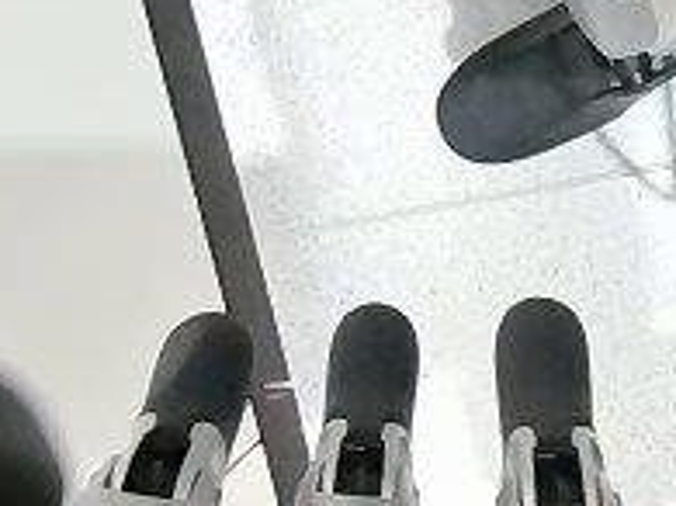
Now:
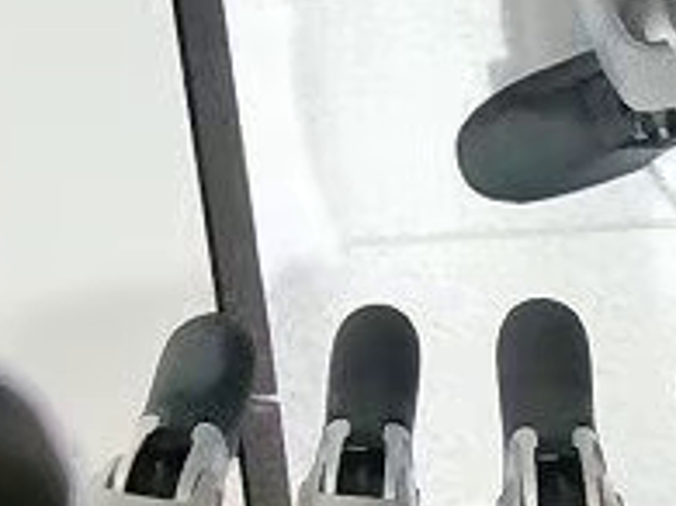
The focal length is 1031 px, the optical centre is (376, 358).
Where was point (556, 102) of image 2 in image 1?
[529, 60]
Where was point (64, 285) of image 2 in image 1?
[79, 293]
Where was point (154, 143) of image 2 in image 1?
[144, 146]
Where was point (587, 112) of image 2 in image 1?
[561, 66]
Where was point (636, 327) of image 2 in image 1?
[630, 270]
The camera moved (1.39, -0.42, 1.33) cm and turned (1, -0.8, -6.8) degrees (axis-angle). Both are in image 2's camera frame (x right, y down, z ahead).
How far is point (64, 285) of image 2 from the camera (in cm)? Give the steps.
Same point in image 1: (79, 293)
Lens distortion: small
Without the rotation = (79, 293) rotated by (-1, 0.8, 6.8) degrees = (104, 278)
Parallax in x = 104 − 64 = 40 px
Pixels from centre = 104 − 376 = -272 px
Depth = (focal length × move right − pixels from centre × move ahead) / parallax = (1031 × 1.39 − (-272) × 1.33) / 40 = (1433.09 − (-361.76)) / 40 = 1794.85 / 40 = 44.9 cm
